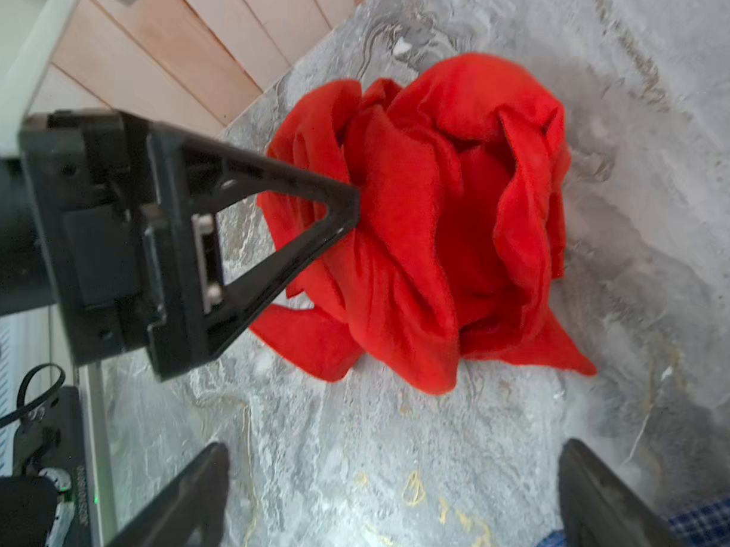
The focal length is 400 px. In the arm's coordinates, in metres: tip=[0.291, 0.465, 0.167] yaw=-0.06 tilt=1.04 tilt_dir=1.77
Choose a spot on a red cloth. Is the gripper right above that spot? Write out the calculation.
Red cloth: at (425, 290)
Where the gripper would land: (503, 470)
Gap right in the picture ~ -0.008 m
Gap up in the picture ~ 0.062 m
Picture right, in the arm's axes = (cos(yaw), sin(yaw)) = (cos(-0.06), sin(-0.06)) = (0.998, -0.060)
Picture up, in the arm's axes = (-sin(yaw), cos(yaw)) = (0.060, 0.998)
Move = gap right * picture right + gap up * picture up = -0.008 * (0.998, -0.060) + 0.062 * (0.060, 0.998) = (-0.004, 0.062) m
New position = tip + move = (0.291, 0.465) + (-0.004, 0.062) = (0.287, 0.527) m
Length of the move = sqrt((-0.004)**2 + 0.062**2) = 0.062 m
Lined up (within 0.02 m)? 0.062 >= 0.02, so no
